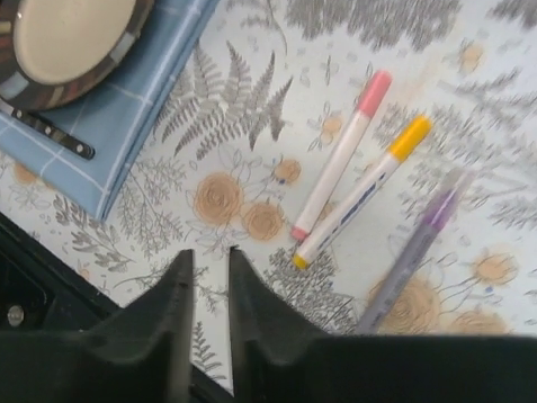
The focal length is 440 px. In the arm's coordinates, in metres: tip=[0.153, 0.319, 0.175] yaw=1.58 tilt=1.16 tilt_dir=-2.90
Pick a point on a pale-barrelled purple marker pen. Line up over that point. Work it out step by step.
Pale-barrelled purple marker pen: pixel (441, 207)
Spot straight below the gripper: (327, 284)
Error right in the image ~ 0.071 m
Error up in the image ~ 0.042 m
Image right, in the arm's axes = (cos(yaw), sin(yaw)) = (cos(1.58), sin(1.58)) = (-0.009, 1.000)
Image up, in the arm's axes = (-sin(yaw), cos(yaw)) = (-1.000, -0.009)
Move = error right * image right + error up * image up = 0.071 * (-0.009, 1.000) + 0.042 * (-1.000, -0.009) = (-0.043, 0.071) m
New position = tip + move = (0.153, 0.319) + (-0.043, 0.071) = (0.110, 0.390) m
Distance to move = sqrt((-0.043)**2 + 0.071**2) = 0.083 m
Already lined up (within 0.02 m)? 0.083 >= 0.02, so no
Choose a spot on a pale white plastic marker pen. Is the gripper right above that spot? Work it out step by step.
Pale white plastic marker pen: pixel (374, 92)
Spot straight below the gripper: (327, 284)
Error right in the image ~ 0.039 m
Error up in the image ~ 0.124 m
Image right, in the arm's axes = (cos(yaw), sin(yaw)) = (cos(1.58), sin(1.58)) = (-0.009, 1.000)
Image up, in the arm's axes = (-sin(yaw), cos(yaw)) = (-1.000, -0.009)
Move = error right * image right + error up * image up = 0.039 * (-0.009, 1.000) + 0.124 * (-1.000, -0.009) = (-0.124, 0.038) m
New position = tip + move = (0.153, 0.319) + (-0.124, 0.038) = (0.029, 0.357) m
Distance to move = sqrt((-0.124)**2 + 0.038**2) = 0.130 m
Lined up (within 0.02 m)? 0.130 >= 0.02, so no
